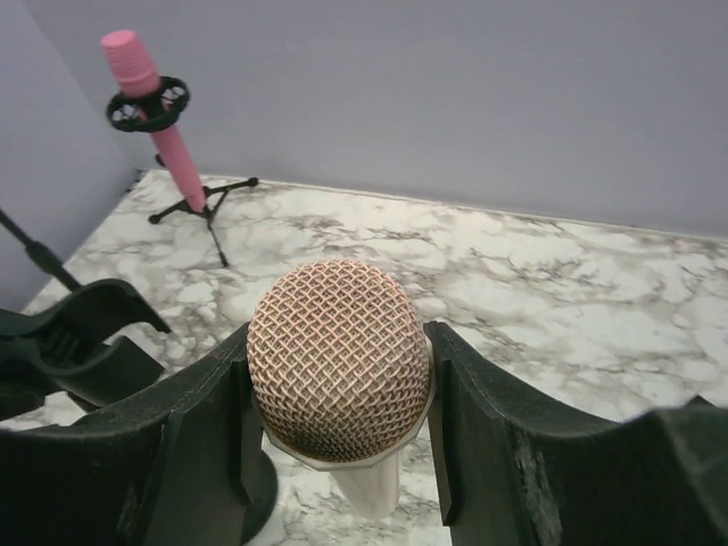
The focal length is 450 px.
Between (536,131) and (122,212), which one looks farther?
(122,212)

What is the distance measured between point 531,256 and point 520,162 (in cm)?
13.4

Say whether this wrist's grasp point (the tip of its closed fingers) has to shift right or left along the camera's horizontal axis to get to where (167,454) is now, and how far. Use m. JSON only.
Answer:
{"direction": "left", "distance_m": 0.025}

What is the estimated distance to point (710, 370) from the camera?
1.639ft

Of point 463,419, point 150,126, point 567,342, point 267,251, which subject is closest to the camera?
point 463,419

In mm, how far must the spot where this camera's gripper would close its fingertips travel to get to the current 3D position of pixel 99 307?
175

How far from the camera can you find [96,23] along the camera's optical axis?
0.664 metres

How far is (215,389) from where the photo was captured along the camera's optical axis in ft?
0.300

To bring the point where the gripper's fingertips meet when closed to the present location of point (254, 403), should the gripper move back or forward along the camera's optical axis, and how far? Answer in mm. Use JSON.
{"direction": "back", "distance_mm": 33}

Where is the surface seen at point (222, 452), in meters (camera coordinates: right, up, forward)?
(-0.031, -0.038, 0.096)

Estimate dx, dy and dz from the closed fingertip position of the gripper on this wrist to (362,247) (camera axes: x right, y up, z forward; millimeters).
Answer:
(-1, 62, 533)

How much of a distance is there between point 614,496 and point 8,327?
0.941 feet

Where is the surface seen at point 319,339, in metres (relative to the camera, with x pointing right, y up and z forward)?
(-0.011, -0.015, 0.105)

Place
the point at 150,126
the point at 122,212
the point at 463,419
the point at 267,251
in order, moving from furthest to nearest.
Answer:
1. the point at 122,212
2. the point at 267,251
3. the point at 150,126
4. the point at 463,419

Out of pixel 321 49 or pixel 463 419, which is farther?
pixel 321 49

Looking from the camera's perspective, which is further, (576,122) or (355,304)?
(576,122)

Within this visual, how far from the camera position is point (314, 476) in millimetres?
482

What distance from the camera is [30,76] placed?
0.689 meters

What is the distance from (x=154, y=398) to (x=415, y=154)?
633 millimetres

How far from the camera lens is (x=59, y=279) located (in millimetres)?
588

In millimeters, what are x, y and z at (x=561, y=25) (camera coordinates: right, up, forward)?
(210, 271, 478)

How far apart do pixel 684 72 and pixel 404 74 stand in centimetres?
31.4

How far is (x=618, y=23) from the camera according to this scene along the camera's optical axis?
1.511 ft

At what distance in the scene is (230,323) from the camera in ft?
2.042

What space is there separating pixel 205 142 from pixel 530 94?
0.549 metres

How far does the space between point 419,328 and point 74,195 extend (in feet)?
2.871

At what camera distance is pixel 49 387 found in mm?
235
